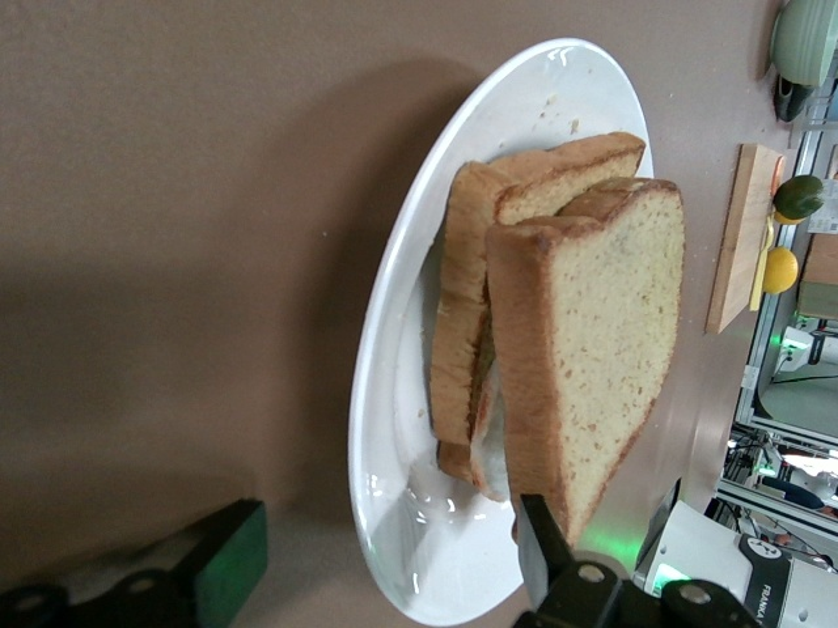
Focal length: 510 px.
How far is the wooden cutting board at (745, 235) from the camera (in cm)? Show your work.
True size: about 23.6 cm
Edges: (728, 323), (764, 146)
Size in the image = sqrt((764 - 728)^2 + (323 - 146)^2) = 181 px
Depth = focal length * true size / size in the image = 510 * 23.6 / 181 = 66.5 cm
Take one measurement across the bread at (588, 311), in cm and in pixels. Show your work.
True size: about 11.3 cm
Edges: (583, 195), (598, 503)
Size in the image = sqrt((598 - 583)^2 + (503 - 195)^2) = 308 px
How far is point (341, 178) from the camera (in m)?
0.143
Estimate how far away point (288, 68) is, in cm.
12.3
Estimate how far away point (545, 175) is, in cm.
15.5
